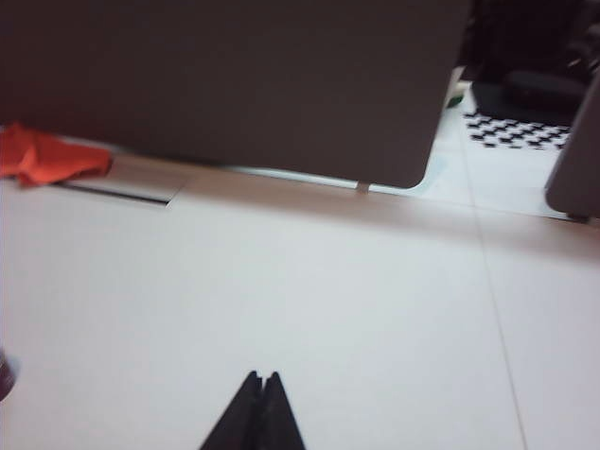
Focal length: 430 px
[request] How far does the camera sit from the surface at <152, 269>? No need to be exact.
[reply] 0.61 m
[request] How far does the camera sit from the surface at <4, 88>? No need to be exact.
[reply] 0.80 m
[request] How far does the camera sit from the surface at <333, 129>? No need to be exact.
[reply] 0.73 m
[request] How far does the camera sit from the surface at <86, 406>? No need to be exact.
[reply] 0.44 m
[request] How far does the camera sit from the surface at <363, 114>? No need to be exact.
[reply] 0.70 m
